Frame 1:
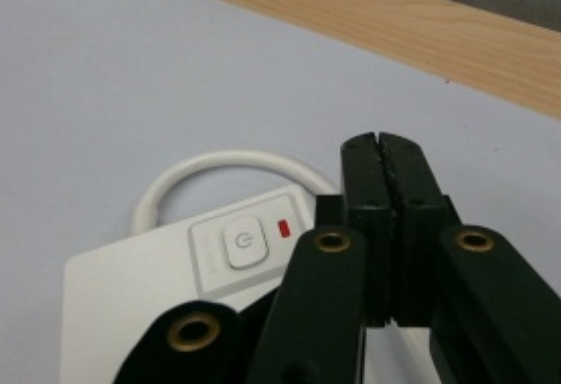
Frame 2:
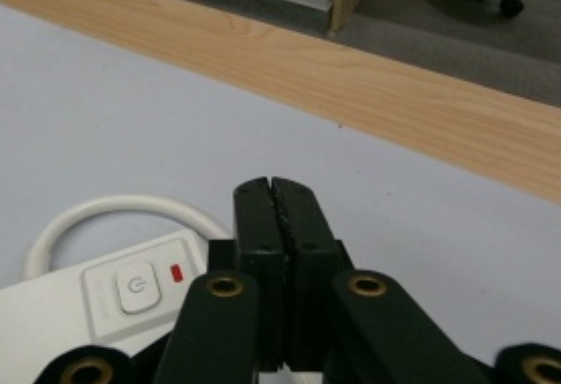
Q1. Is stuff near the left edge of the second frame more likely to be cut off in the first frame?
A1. no

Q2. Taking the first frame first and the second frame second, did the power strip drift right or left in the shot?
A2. left

